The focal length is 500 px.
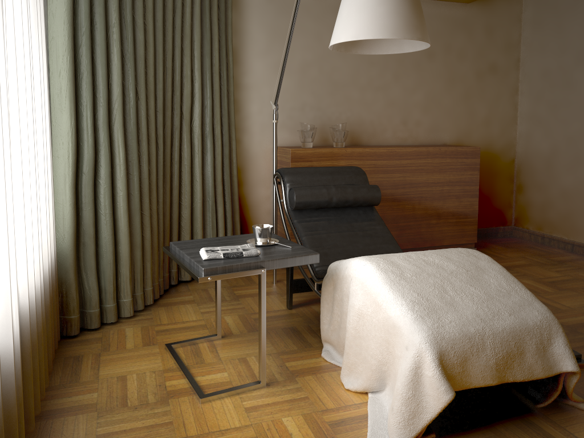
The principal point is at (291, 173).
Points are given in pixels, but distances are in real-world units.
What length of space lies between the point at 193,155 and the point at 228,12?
3.56 ft

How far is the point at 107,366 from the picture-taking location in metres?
2.22

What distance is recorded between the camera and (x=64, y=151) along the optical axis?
2.42 meters

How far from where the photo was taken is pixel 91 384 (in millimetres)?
2068

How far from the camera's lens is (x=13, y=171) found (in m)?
1.59

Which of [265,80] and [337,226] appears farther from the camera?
[265,80]

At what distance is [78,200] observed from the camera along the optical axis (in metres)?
2.53

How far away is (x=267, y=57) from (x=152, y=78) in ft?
4.22

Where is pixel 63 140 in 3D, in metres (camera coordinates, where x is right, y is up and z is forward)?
(-1.09, 0.16, 2.41)

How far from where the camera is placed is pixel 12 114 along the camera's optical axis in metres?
1.57

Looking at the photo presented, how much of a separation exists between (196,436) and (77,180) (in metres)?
1.40

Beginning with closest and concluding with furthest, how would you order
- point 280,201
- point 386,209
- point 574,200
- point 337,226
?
point 337,226, point 280,201, point 386,209, point 574,200

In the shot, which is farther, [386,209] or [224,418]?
[386,209]

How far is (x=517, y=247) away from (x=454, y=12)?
2.17 m

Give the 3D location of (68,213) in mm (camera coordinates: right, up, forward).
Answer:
(-1083, -194, 2444)

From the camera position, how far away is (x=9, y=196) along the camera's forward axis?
4.55 ft

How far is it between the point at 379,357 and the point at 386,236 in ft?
3.53

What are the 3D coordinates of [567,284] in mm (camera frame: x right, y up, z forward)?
(1861, -750, 3399)

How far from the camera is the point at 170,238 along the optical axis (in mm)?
3279

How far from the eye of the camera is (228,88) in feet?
12.0

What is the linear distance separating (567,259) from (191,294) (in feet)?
9.81

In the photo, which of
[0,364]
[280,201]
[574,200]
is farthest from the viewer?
[574,200]

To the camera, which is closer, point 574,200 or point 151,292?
point 151,292
